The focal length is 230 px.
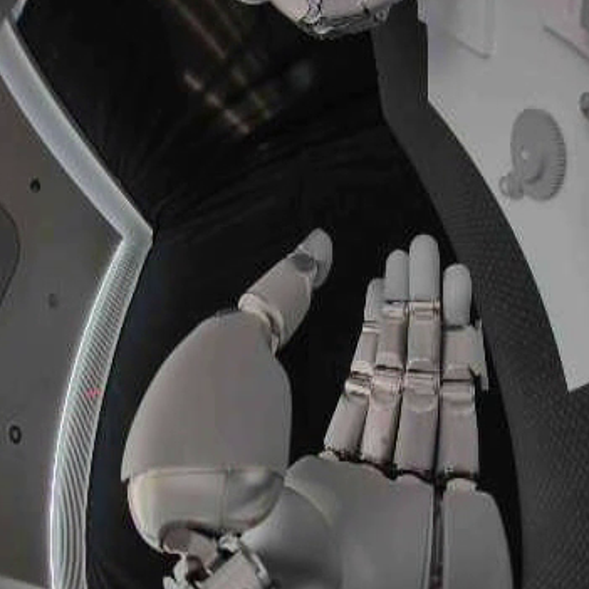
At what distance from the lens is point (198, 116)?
42.76 inches

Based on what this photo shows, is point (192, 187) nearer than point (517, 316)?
No

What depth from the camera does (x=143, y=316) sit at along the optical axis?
1196 mm

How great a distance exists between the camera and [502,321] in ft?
0.713

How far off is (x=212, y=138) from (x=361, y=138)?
84.2 centimetres

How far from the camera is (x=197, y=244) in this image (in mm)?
1251

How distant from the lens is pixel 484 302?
0.265 metres

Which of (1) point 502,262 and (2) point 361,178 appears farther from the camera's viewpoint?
(2) point 361,178

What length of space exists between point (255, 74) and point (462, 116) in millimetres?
1096

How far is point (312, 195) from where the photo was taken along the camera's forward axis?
1.055 metres

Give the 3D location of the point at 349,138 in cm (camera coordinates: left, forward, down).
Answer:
(-28.6, 113.3, -68.7)

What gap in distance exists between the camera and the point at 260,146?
130.8 cm

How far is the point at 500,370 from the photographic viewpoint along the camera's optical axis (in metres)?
0.227

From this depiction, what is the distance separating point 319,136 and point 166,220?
3.749 ft

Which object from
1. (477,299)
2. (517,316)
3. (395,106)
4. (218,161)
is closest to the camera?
(517,316)

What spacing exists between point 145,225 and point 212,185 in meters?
0.534

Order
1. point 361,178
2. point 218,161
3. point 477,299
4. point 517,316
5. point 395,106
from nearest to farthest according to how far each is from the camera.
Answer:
point 517,316 < point 477,299 < point 395,106 < point 361,178 < point 218,161

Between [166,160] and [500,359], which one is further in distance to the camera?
[166,160]

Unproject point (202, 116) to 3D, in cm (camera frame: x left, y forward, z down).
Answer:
(51.4, 109.3, -79.3)

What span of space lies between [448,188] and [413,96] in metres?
0.168

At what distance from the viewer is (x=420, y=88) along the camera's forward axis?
30.4 centimetres

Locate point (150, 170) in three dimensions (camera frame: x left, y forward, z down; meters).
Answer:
(0.922, 1.250, -0.654)

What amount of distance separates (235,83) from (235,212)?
55.7 centimetres
